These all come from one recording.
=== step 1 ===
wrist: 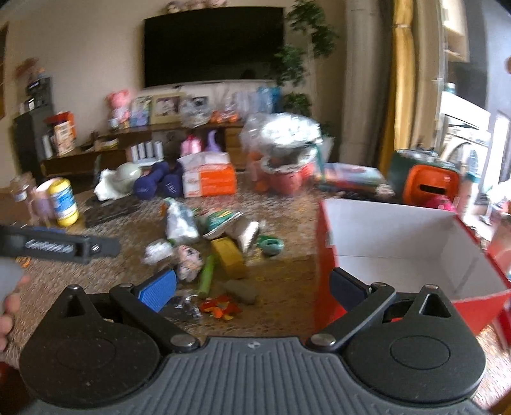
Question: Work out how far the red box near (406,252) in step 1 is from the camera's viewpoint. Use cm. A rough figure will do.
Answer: 38 centimetres

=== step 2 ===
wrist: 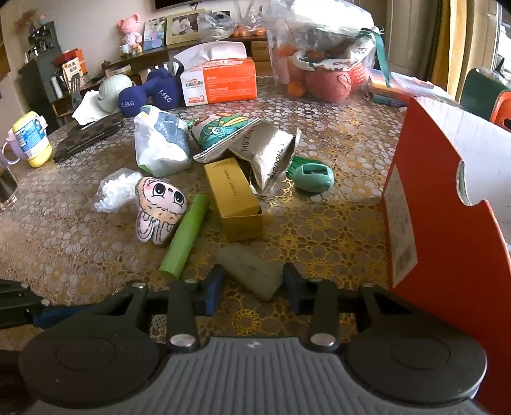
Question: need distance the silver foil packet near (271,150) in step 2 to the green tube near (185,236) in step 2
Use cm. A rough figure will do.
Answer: 11 centimetres

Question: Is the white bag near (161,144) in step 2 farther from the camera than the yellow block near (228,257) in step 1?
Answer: No

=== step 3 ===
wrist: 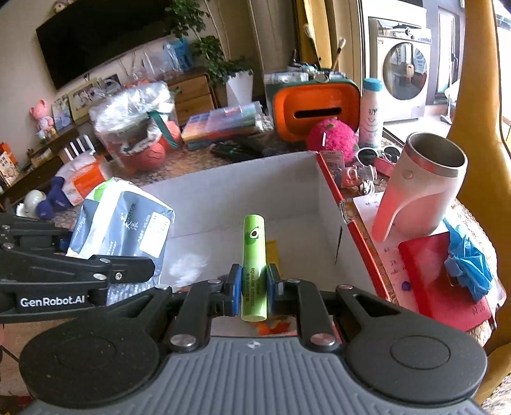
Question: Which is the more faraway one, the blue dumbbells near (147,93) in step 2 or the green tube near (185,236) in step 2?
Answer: The blue dumbbells

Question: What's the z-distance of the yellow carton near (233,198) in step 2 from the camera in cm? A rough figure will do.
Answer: 18 centimetres

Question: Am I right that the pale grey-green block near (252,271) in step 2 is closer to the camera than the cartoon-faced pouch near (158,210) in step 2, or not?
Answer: Yes

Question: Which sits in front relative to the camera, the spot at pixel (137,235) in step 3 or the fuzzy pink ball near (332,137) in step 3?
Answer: The spot at pixel (137,235) in step 3

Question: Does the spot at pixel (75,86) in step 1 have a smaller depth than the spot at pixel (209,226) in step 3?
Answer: No

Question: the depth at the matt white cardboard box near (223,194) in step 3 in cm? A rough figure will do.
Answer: 33 centimetres

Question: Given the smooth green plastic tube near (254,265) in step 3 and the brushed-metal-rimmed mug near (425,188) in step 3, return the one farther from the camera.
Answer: The brushed-metal-rimmed mug

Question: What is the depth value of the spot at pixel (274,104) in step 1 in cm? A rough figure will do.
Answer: 180 centimetres

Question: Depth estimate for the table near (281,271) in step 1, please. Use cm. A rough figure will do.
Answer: 38 centimetres

